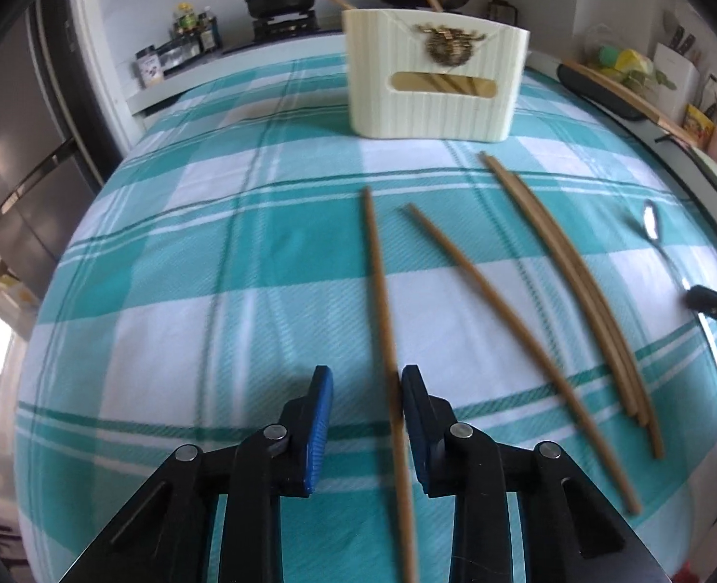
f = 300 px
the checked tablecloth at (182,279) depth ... 16.6cm.
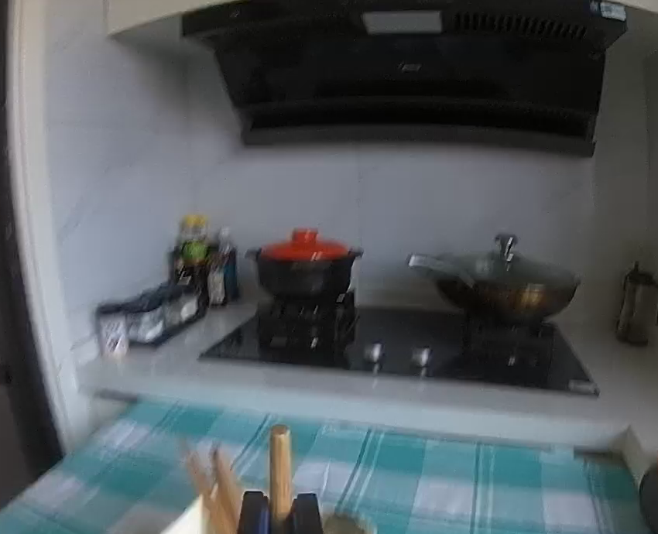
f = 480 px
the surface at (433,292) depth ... 125.1cm.
